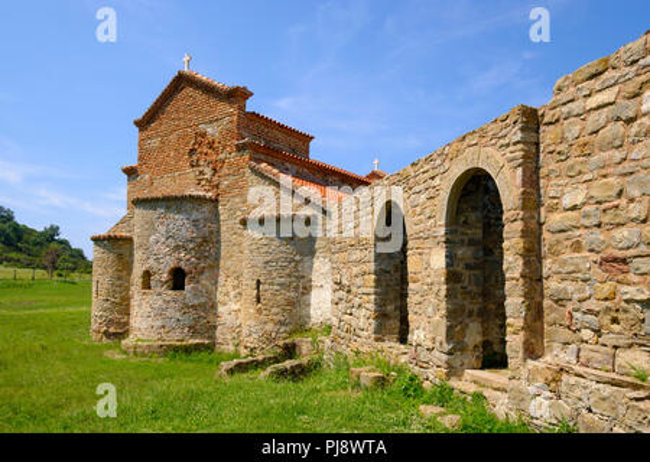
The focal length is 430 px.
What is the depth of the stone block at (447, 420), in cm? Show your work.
Opposite edges: (437, 419), (461, 419)
Real span ≈ 24.6 cm
Span in pixels = 461 − 437 = 24 px
Depth = focal length × real span / span in pixels = 430 × 24.6 / 24 = 440.8 cm
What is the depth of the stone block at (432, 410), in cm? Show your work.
Opposite edges: (418, 410), (446, 410)
Real span ≈ 29.8 cm
Span in pixels = 446 − 418 = 28 px
Depth = focal length × real span / span in pixels = 430 × 29.8 / 28 = 457.6 cm
